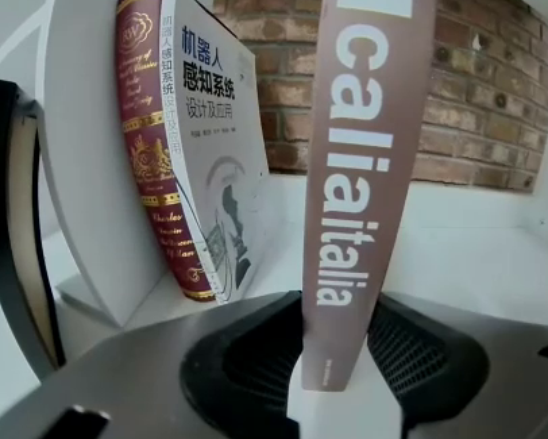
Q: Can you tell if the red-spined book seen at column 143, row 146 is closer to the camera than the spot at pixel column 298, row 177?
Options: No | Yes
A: Yes
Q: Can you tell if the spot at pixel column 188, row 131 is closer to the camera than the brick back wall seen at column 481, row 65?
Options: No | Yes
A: Yes
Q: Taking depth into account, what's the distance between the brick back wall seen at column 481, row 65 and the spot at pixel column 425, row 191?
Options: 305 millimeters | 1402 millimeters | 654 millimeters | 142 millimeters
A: 305 millimeters
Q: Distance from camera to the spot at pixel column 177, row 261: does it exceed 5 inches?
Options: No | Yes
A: Yes
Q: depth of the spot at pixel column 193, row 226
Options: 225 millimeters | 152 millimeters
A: 152 millimeters
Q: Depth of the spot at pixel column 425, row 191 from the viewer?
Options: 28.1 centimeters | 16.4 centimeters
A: 28.1 centimeters
